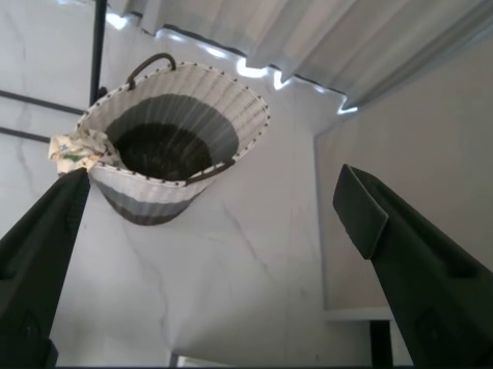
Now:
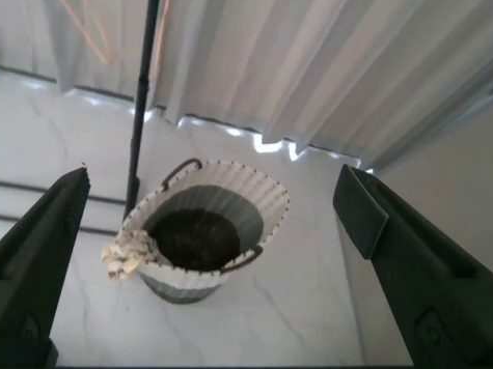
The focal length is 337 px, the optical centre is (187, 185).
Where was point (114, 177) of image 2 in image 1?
[77, 86]
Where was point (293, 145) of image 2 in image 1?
[278, 74]
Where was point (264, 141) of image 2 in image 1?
[248, 64]
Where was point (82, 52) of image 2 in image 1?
out of view
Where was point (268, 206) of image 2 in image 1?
[245, 124]
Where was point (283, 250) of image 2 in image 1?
[257, 180]
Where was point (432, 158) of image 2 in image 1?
[425, 89]
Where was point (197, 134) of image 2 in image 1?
[176, 49]
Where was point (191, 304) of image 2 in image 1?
[155, 226]
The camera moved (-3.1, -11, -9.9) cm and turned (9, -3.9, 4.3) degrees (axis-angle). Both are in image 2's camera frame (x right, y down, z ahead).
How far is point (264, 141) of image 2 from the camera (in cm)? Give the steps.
Same point in image 1: (248, 64)
Lens distortion: small
Without the rotation = (248, 64) rotated by (-9, 3.9, -4.3) degrees = (262, 115)
Disparity in y = 115 - 141 = -26 px
Pixels from centre = 115 - 185 = -70 px
Depth = (focal length * move down - pixels from centre * move ahead) / disparity = (337 * (-11) - (-70) * (-9.9)) / (-26) = (-3707 - 693) / (-26) = -4400 / (-26) = 169.2 cm
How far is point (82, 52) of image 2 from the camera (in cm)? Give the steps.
Same point in image 1: out of view, so can't triangulate
Depth ~ 148.9 cm
